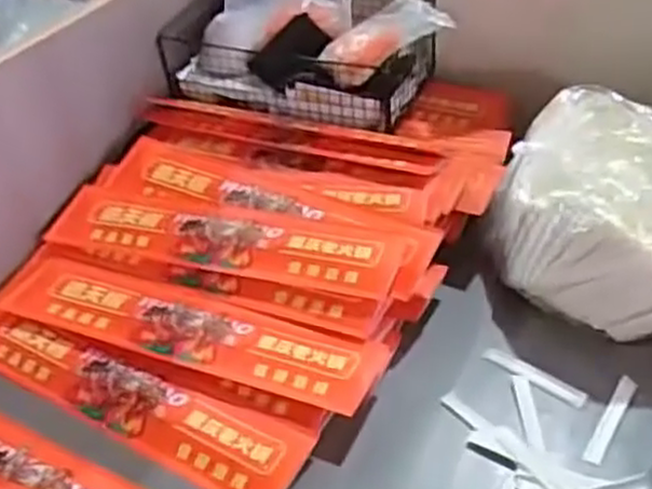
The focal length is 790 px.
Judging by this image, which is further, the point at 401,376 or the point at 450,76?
the point at 450,76

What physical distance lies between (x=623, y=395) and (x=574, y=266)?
10.8 cm

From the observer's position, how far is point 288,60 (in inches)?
33.02

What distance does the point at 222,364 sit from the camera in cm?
62.1

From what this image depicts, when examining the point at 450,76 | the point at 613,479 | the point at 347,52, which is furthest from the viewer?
the point at 450,76

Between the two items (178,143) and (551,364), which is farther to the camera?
(178,143)

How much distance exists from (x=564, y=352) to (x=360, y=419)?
0.184m

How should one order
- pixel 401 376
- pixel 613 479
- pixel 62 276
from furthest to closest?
pixel 62 276 → pixel 401 376 → pixel 613 479

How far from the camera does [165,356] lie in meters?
0.631

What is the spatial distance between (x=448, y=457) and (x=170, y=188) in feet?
1.206

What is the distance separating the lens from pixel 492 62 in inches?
34.44

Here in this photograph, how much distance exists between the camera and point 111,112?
81.4 cm

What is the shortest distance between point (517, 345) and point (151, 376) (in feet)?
0.987

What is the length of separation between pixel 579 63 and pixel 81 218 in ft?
1.766

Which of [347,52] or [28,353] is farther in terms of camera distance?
[347,52]

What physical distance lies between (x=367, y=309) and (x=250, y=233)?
0.132 meters

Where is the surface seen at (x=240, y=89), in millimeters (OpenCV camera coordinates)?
(-93, -168, 857)

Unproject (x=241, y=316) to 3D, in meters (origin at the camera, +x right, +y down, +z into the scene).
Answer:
(-0.071, 0.061, 0.661)

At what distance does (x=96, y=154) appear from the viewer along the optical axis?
80.4cm

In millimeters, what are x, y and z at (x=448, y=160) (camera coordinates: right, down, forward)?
(116, -80, 742)

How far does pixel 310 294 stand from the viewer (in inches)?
25.70

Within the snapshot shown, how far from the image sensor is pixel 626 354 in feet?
2.084

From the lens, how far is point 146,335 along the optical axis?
0.644m
